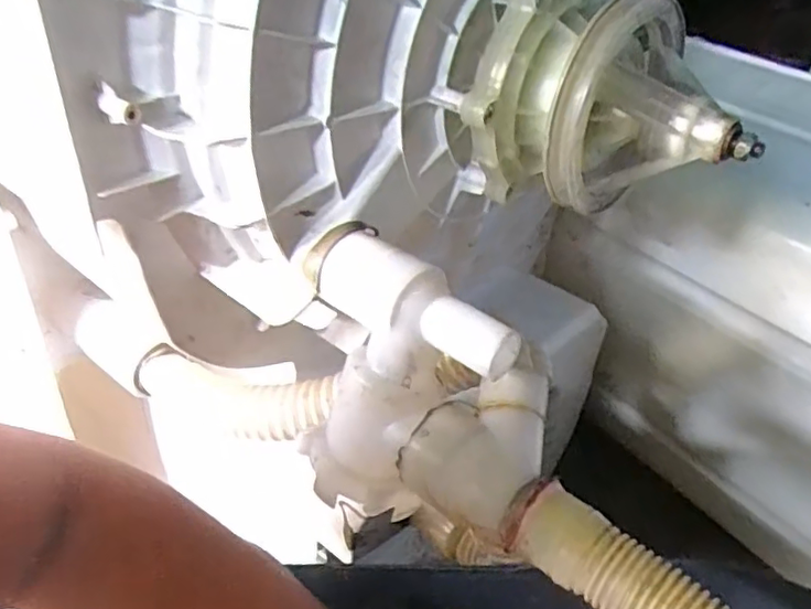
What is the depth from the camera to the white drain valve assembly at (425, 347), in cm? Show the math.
Edge pixels: (367, 223), (367, 514)
Actual size across the line of sight ≈ 14.0 cm
Size in pixels = 514 - 223 = 291 px
Focal length ≈ 670 px
Distance = focal length * actual size / size in pixels = 670 * 14.0 / 291 = 32.2 cm
